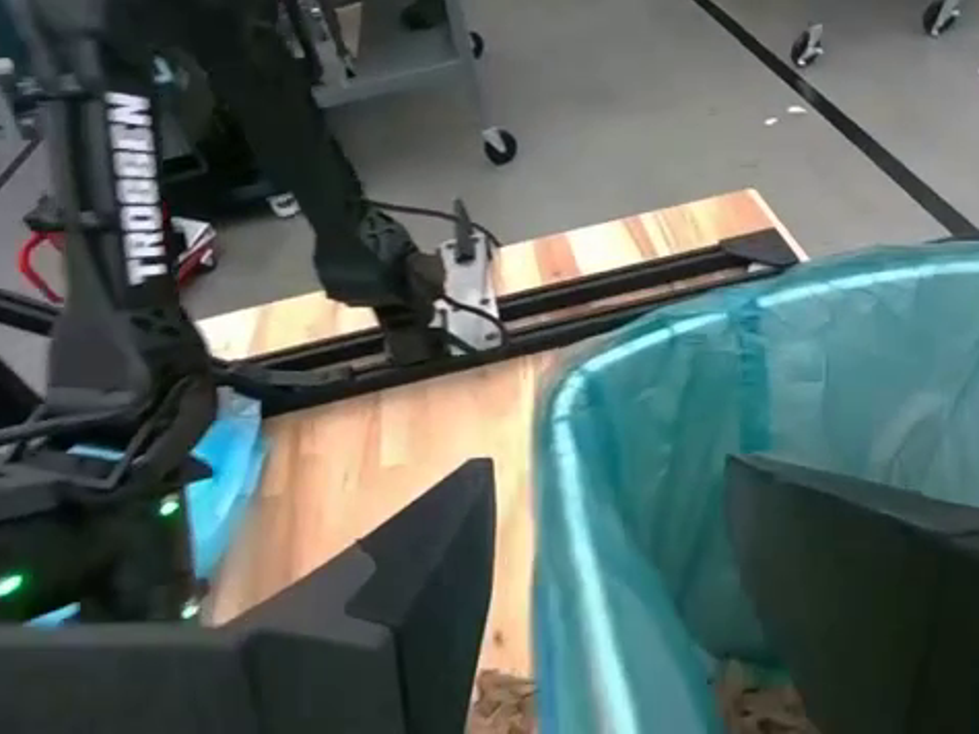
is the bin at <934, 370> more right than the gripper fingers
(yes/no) Yes.
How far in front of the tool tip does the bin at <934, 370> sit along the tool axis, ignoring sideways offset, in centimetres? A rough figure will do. 13 centimeters.
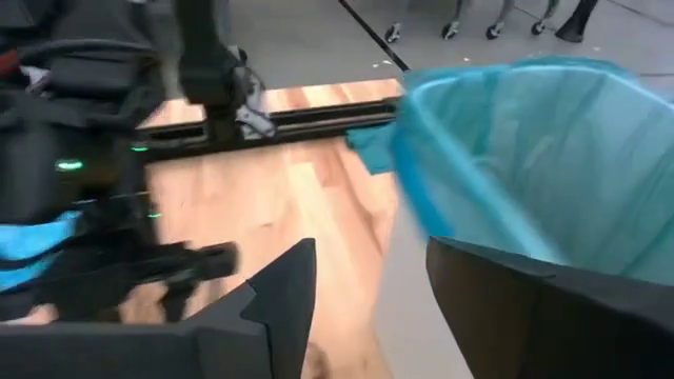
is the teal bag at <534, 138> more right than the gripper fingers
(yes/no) Yes.
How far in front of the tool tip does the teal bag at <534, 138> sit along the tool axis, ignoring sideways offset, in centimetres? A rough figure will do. 17 centimeters.
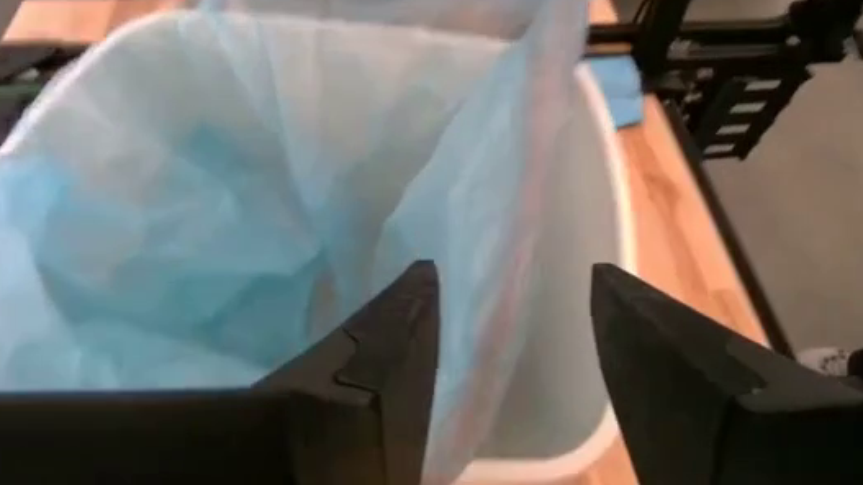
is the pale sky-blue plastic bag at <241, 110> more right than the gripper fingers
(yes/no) No.
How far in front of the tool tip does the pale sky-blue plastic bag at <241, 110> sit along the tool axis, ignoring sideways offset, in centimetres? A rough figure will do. 15 centimeters.
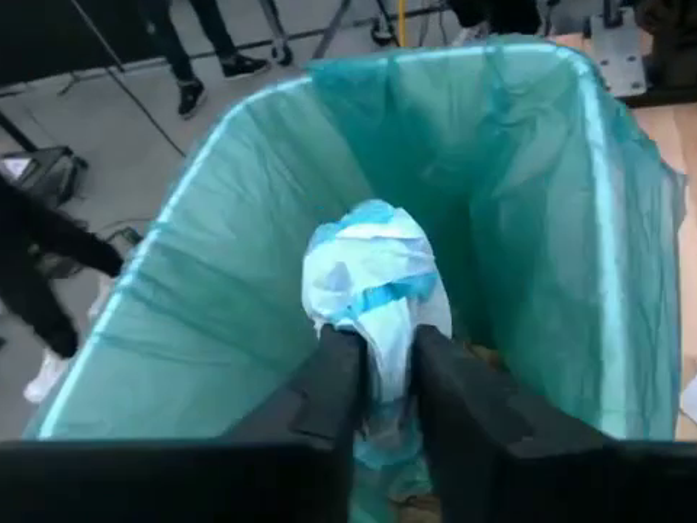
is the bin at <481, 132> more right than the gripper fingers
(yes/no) Yes.
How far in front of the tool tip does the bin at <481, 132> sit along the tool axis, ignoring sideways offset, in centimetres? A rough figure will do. 14 centimeters.
